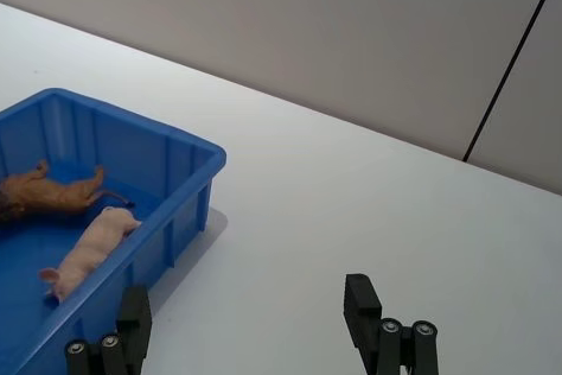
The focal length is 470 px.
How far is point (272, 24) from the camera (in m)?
0.56
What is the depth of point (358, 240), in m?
0.40
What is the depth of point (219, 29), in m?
0.60
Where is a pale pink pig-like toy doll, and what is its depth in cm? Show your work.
Location: (113, 223)
Edge pixels: (52, 285), (127, 210)
Size in pixels = sqrt((127 - 52)^2 + (285 - 210)^2) = 106 px
Physical size: about 7.8 cm
Depth = focal length * physical size / size in pixels = 470 * 7.8 / 106 = 34.6 cm
